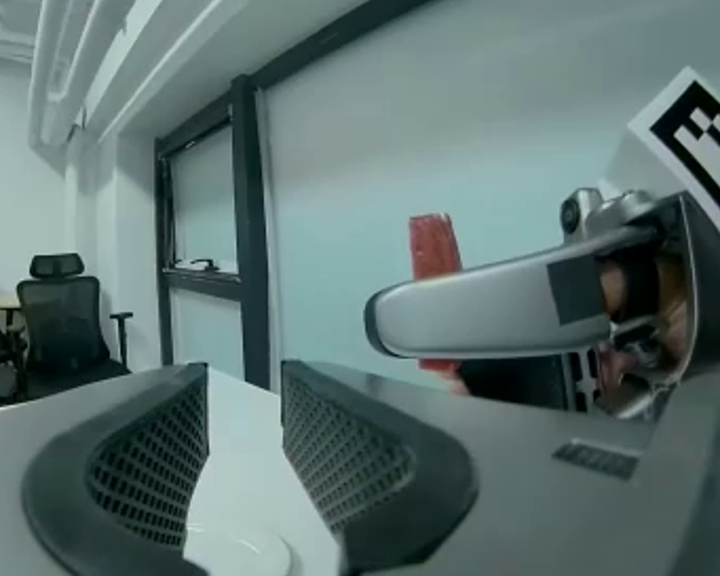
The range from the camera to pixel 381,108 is 878 mm.
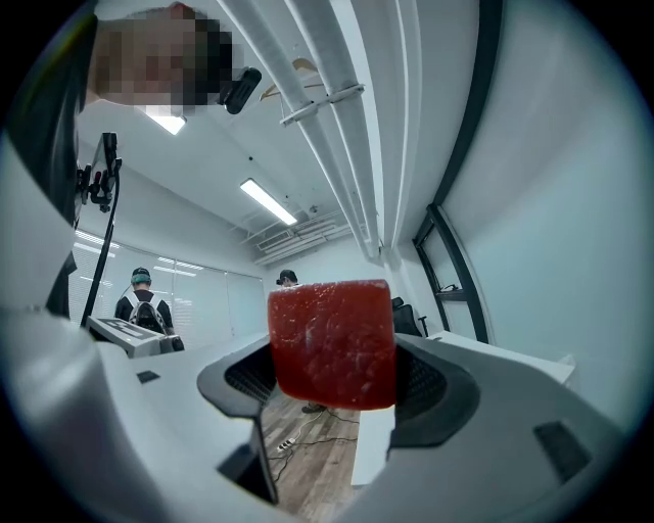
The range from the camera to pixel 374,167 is 1200 mm.
